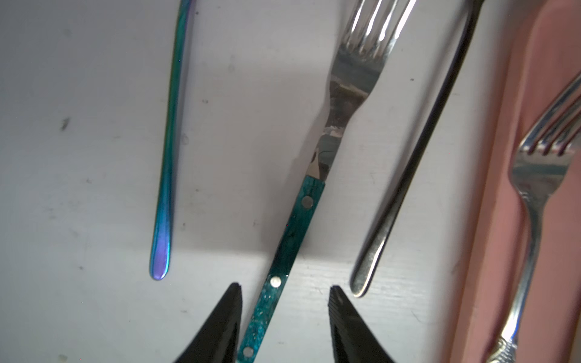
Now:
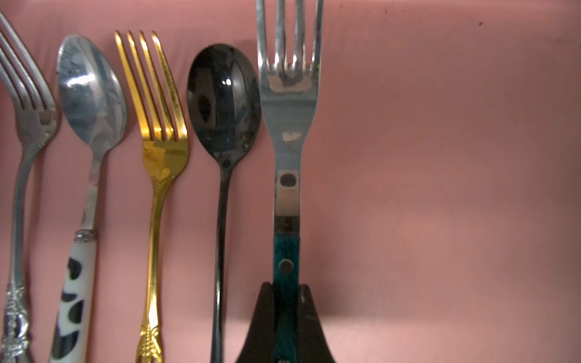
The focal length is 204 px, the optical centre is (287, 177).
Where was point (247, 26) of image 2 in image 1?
out of view
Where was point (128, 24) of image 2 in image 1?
out of view
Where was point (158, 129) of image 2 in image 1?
out of view
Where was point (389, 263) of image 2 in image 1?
out of view
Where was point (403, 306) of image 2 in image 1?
out of view
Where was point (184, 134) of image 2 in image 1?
out of view
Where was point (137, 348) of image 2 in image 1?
out of view
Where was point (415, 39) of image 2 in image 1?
out of view
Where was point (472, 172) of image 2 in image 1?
out of view
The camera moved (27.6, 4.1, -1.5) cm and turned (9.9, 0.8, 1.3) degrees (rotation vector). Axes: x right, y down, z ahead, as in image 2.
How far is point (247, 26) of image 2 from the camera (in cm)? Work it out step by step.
Match in image 1: out of view, so can't triangulate
Depth ≈ 12.1 cm
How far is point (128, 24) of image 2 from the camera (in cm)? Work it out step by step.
Match in image 1: out of view, so can't triangulate
Depth ≈ 12.4 cm
